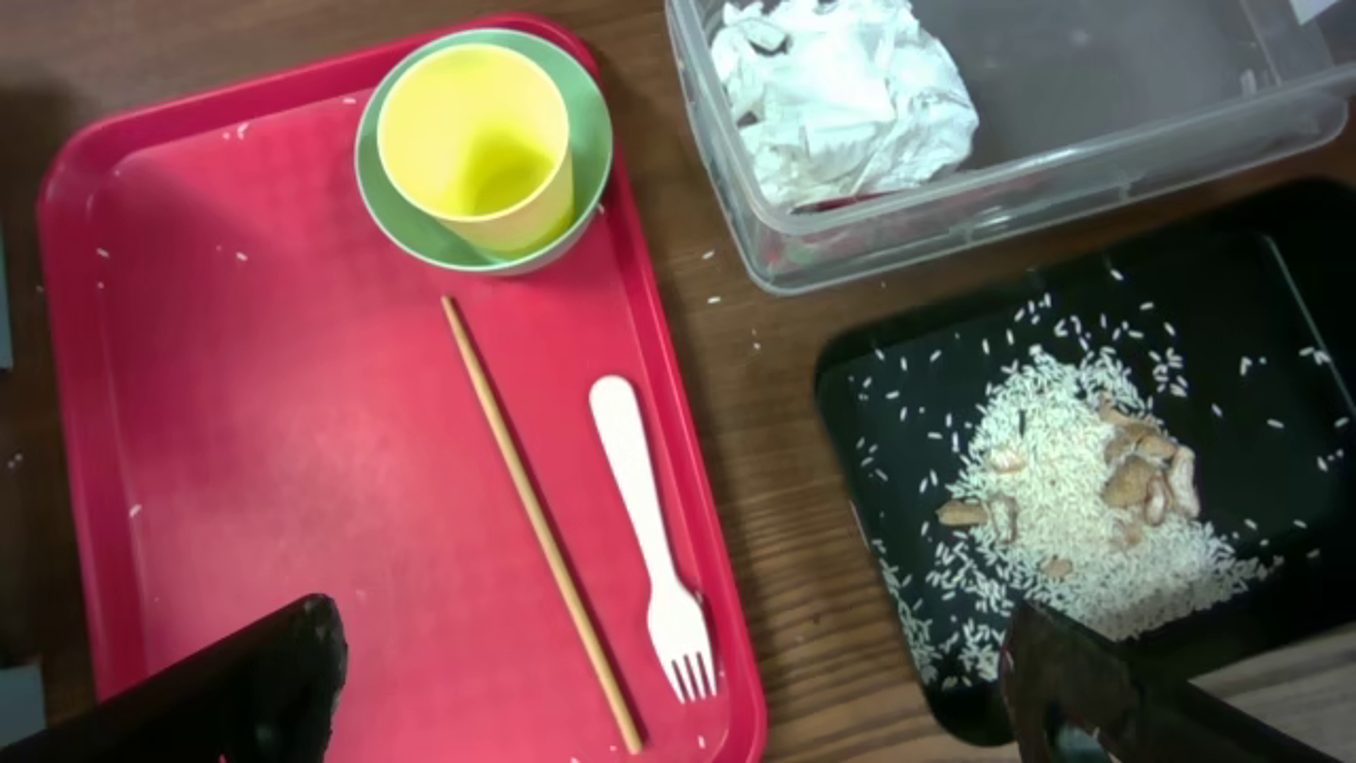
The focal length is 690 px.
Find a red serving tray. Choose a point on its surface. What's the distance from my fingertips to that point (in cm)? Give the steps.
Where the fingertips would meet: pixel (669, 632), depth ≈ 9.5 cm
Red serving tray: pixel (289, 473), depth ≈ 34.3 cm
Ahead = object depth - fingertip depth = 34.3 - 9.5 = 24.8 cm
Right of the fingertips ≈ -19.1 cm
Down from the fingertips ≈ 1.2 cm
Total distance = √(ahead² + right² + down²) = √(24.8² + (-19.1)² + 1.2²) = 31.3 cm
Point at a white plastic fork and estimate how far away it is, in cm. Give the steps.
Location: (681, 636)
Edge pixels: (602, 378), (698, 698)
Size in the image = √((698 - 602)² + (698 - 378)²) = 334 px
Real size ≈ 15.8 cm
Depth = focal length × real size / size in the image = 690 × 15.8 / 334 = 32.6 cm
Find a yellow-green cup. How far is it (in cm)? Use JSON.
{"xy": [473, 126], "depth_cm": 31.0}
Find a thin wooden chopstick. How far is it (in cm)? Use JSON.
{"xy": [450, 308], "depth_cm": 34.9}
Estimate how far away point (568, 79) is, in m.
0.32
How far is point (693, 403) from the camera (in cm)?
34.4
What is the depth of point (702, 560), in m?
0.33
